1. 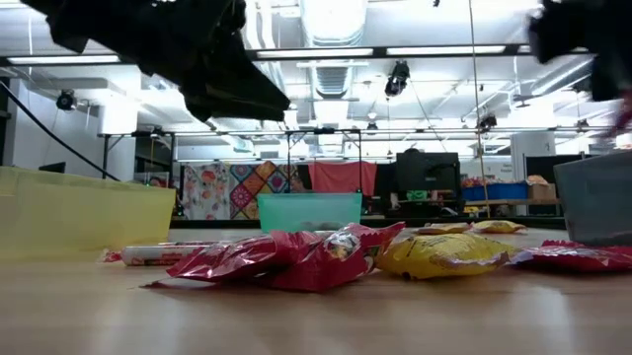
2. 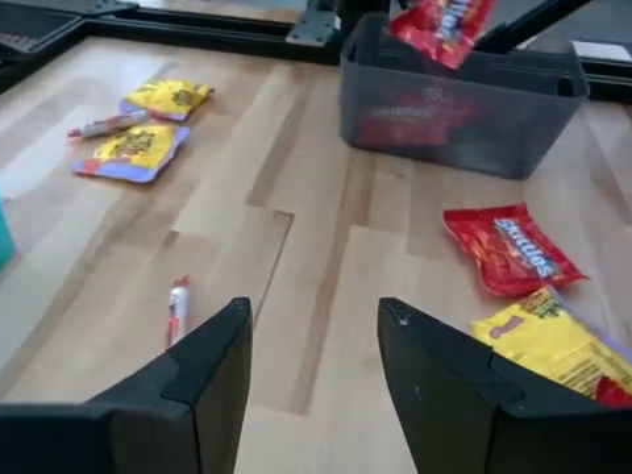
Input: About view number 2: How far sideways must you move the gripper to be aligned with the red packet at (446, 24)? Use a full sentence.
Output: Seen from the wrist camera, the red packet at (446, 24) is offset from the fingertips by 11.6 cm to the right.
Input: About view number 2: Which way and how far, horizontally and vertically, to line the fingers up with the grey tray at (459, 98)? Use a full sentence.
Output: The in-plane displacement between the gripper axis and the grey tray at (459, 98) amounts to 13.4 cm to the right and 4.7 cm up.
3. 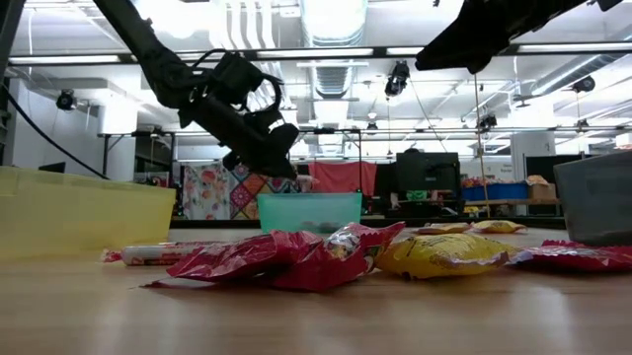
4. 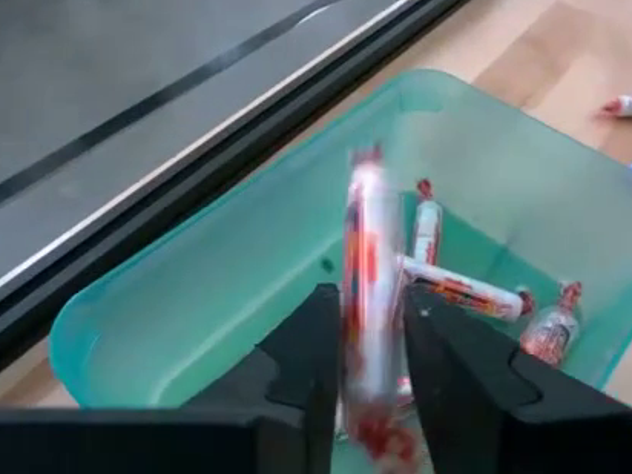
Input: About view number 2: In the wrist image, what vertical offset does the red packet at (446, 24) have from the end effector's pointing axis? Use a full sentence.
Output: For the arm to point straight at the red packet at (446, 24), its up/down shift in the gripper's own frame is 10.0 cm up.
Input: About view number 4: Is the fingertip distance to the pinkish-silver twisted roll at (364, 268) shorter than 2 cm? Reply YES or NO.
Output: YES
